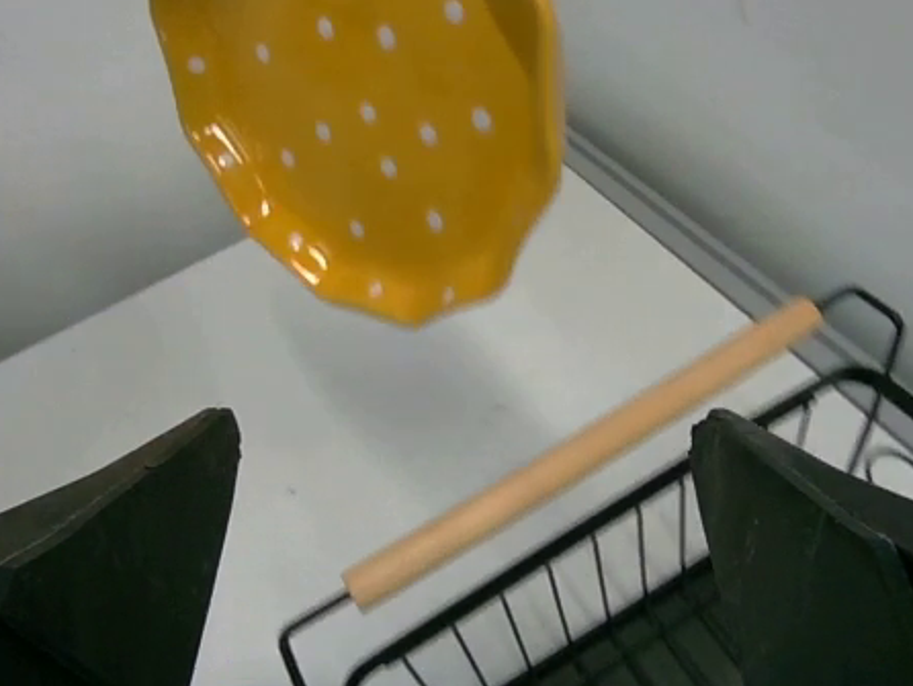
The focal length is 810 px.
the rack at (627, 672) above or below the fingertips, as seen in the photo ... below
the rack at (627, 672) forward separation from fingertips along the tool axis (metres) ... 0.07
